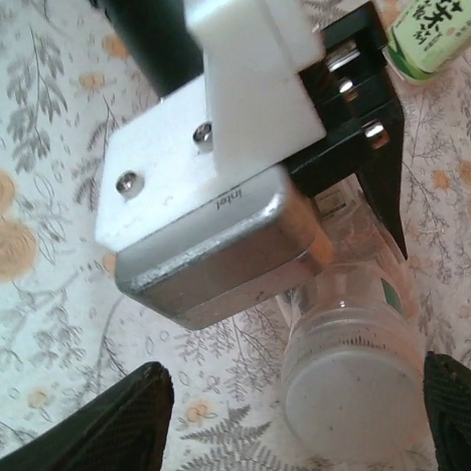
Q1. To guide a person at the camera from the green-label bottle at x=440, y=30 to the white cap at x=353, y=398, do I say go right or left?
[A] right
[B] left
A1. [B] left

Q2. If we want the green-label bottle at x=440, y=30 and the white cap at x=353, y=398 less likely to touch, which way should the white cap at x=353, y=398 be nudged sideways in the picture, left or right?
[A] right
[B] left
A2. [B] left

